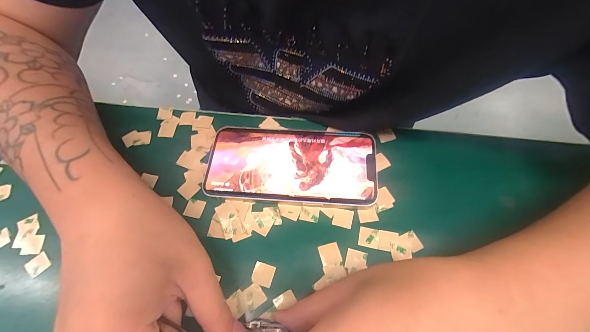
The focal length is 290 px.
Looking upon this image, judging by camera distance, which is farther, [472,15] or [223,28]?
[223,28]

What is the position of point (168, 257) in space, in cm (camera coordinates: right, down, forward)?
(-6.7, 4.8, 15.0)

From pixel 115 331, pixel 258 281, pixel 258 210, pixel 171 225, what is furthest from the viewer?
pixel 258 210

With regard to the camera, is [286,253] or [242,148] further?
[242,148]

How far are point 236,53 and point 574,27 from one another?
0.231 meters

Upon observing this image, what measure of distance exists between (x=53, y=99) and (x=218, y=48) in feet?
0.430

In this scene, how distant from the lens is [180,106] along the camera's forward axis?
4.172 feet

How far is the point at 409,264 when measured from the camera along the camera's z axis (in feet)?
0.528

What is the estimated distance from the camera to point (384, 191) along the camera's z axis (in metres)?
0.239

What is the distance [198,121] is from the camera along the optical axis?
0.282m

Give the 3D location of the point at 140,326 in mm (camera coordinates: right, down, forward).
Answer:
(-68, 70, 125)

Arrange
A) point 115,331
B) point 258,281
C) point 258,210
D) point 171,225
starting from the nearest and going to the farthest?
point 115,331 < point 171,225 < point 258,281 < point 258,210

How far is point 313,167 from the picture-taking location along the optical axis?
0.799 ft

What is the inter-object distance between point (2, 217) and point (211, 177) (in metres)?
0.177

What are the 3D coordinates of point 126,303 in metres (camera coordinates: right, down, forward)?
(-0.074, 0.060, 0.125)

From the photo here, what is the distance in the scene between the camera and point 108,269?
135mm

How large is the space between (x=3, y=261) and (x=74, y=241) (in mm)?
134

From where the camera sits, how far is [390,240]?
0.719 ft

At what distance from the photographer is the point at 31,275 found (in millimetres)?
215

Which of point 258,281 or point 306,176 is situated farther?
point 306,176

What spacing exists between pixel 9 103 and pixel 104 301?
166mm

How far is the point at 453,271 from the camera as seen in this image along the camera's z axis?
0.149 metres

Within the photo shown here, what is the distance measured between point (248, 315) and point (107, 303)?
9.9 cm
